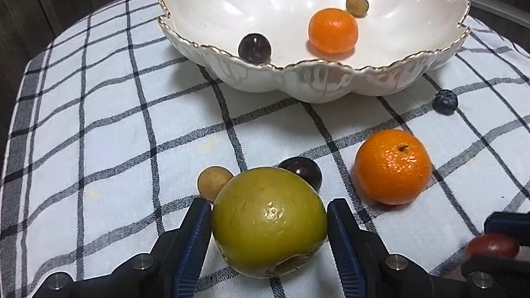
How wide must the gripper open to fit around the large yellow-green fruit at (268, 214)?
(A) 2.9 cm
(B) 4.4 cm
(B) 4.4 cm
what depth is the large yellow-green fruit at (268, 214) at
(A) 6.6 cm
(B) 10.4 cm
(B) 10.4 cm
